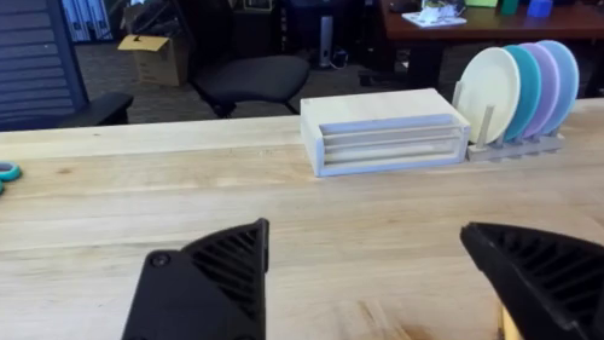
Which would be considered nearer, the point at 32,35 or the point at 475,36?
the point at 32,35

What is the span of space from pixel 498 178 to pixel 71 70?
1.07m

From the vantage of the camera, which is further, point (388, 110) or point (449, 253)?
point (388, 110)

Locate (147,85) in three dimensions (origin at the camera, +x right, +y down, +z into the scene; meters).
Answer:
(-0.931, -0.510, 2.624)

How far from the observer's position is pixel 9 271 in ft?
1.21

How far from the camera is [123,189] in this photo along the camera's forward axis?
1.518ft

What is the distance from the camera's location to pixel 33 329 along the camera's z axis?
0.32m

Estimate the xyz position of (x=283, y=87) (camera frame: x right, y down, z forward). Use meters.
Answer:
(-0.069, -0.292, 1.583)

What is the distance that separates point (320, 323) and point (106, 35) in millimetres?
3433

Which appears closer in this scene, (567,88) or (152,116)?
(567,88)

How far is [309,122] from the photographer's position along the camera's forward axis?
508 mm

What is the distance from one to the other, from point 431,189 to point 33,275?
0.39 meters

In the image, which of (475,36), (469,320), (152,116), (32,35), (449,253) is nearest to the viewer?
(469,320)

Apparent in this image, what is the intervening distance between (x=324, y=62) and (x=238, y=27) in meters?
0.58

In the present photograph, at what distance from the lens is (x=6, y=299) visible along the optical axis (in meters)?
0.34

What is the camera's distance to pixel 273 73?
5.501 feet

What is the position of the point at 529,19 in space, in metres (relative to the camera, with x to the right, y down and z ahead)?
(0.627, -0.413, 1.286)

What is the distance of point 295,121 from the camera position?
583 millimetres

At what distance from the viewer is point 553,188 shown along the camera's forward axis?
1.569ft

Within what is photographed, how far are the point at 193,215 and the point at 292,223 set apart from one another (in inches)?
3.89

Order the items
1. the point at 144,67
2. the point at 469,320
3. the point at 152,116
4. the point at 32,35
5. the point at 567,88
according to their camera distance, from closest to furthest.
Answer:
the point at 469,320 < the point at 567,88 < the point at 32,35 < the point at 152,116 < the point at 144,67

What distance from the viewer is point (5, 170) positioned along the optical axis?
1.611 feet

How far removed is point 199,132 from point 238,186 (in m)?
0.13
